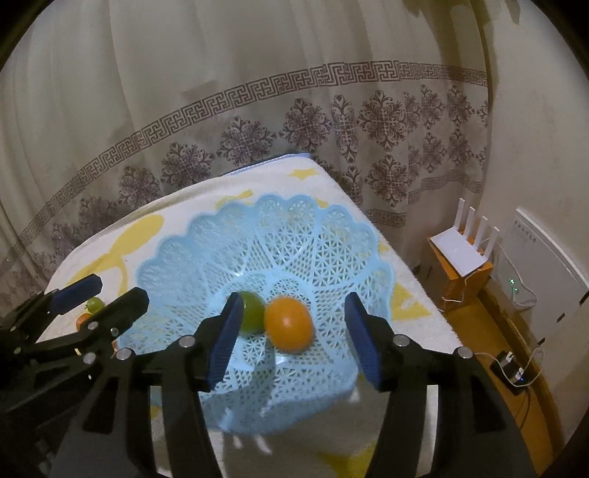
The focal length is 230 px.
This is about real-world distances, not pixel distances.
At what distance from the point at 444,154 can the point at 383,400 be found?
79.2 centimetres

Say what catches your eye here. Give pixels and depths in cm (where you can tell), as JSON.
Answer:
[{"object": "patterned curtain", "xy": [295, 110], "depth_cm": 46.5}, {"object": "orange fruit", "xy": [289, 324], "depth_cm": 14.3}, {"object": "light blue lattice basket", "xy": [166, 257], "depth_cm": 20.7}, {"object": "white router", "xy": [460, 250], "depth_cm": 69.1}, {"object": "white box", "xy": [541, 272]}, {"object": "green fruit", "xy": [254, 311], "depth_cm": 16.1}]

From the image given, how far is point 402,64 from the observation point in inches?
15.48

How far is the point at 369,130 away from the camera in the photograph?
47.0 cm

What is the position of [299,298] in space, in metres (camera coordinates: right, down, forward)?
(0.007, 0.049, 0.194)

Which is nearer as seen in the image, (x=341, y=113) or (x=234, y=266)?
(x=234, y=266)

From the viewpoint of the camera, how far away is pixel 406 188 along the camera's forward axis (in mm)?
526

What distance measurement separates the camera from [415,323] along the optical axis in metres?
0.15

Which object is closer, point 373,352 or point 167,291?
point 373,352

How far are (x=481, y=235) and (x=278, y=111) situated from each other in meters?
0.80

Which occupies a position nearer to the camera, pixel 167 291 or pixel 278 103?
pixel 167 291

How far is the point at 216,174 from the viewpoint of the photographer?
1.737 ft

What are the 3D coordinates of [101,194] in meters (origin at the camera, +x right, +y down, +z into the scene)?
(-0.510, -0.125, 0.437)

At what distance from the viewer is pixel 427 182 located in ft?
2.15

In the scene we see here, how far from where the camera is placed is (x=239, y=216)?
0.24 metres

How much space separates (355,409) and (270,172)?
368mm

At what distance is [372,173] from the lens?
0.54 m

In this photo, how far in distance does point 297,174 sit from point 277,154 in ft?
0.64
